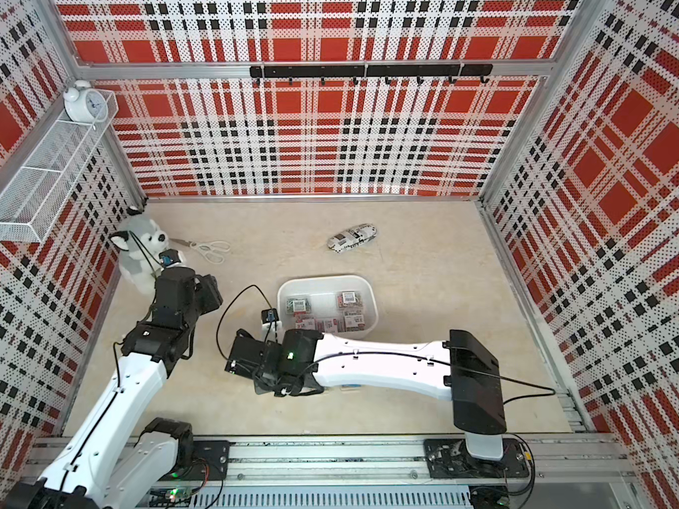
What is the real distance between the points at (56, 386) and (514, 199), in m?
1.35
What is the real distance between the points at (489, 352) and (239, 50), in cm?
83.5
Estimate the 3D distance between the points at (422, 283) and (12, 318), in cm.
96.9
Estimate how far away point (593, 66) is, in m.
0.83
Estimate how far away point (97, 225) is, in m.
1.04
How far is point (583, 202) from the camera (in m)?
0.86
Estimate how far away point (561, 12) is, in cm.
83.9
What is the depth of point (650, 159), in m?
0.70
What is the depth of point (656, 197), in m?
0.68
